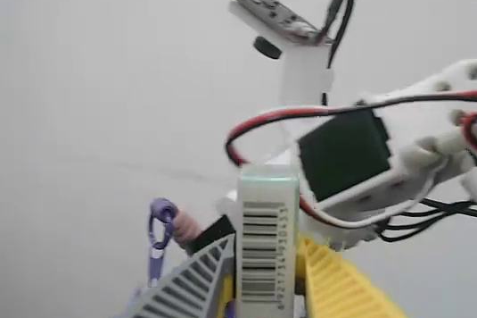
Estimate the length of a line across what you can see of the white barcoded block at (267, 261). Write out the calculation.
Physical size: about 1.7 cm
Edge pixels: (236, 261), (295, 262)
Apparent size = sqrt((295 - 236)^2 + (262 - 261)^2) = 59 px
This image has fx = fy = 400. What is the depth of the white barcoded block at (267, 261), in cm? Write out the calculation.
Depth = focal length * physical size / apparent size = 400 * 1.7 / 59 = 11.5 cm
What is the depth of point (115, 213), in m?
1.02
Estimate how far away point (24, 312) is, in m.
1.20
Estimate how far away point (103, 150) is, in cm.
105.2
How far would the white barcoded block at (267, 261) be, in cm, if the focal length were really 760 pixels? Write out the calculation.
Depth = focal length * physical size / apparent size = 760 * 1.7 / 59 = 21.9 cm
